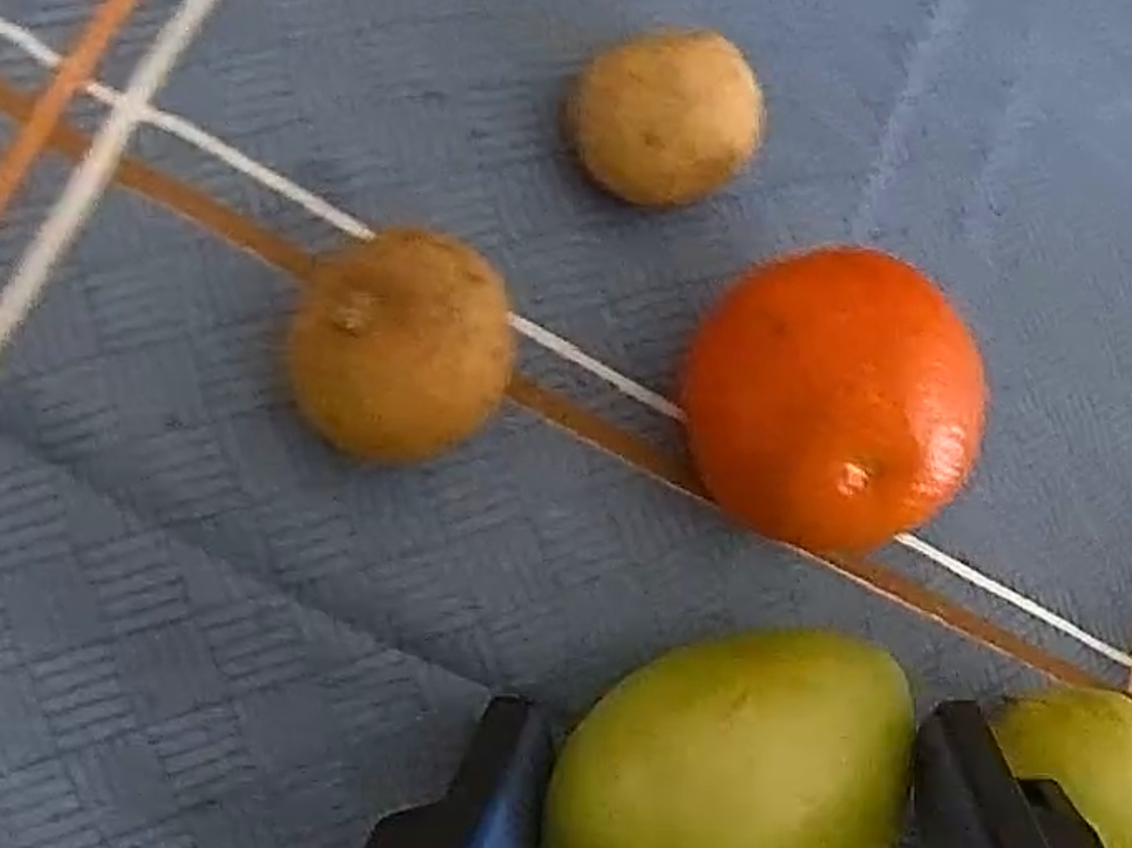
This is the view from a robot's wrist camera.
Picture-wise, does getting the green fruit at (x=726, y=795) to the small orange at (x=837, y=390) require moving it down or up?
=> up
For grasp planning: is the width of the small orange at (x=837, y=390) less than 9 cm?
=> yes
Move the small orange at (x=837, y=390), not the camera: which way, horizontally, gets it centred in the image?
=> left
